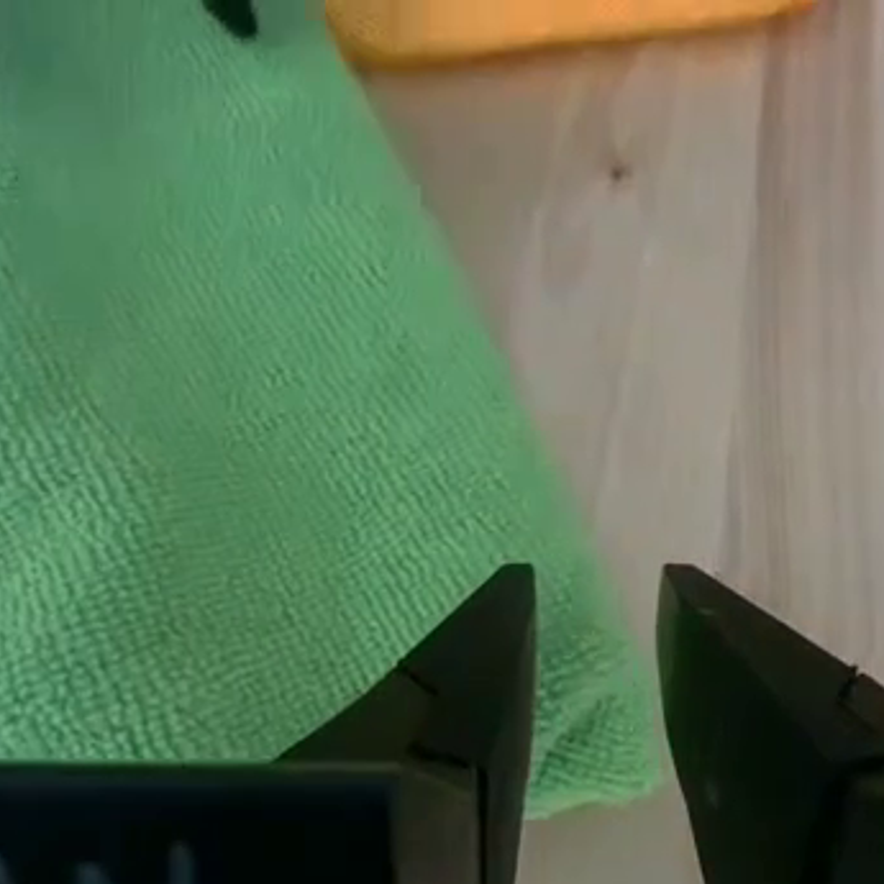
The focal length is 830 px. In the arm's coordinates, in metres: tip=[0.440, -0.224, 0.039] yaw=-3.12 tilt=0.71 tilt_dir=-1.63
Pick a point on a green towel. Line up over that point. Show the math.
Green towel: at (119, 470)
Going straight down, the gripper lands at: (570, 644)
Offset right in the image ≈ -0.070 m
Offset up in the image ≈ 0.023 m
Image right, in the arm's axes = (cos(yaw), sin(yaw)) = (cos(-3.12), sin(-3.12)) = (-1.000, -0.022)
Image up, in the arm's axes = (-sin(yaw), cos(yaw)) = (0.022, -1.000)
Move = offset right * image right + offset up * image up = -0.070 * (-1.000, -0.022) + 0.023 * (0.022, -1.000) = (0.071, -0.021) m
Target = tip + move = (0.440, -0.224) + (0.071, -0.021) = (0.511, -0.245) m
Length of the move = sqrt(0.071^2 + (-0.021)^2) = 0.074 m
Lined up before moving (within 0.02 m)? 0.074 >= 0.02, so no
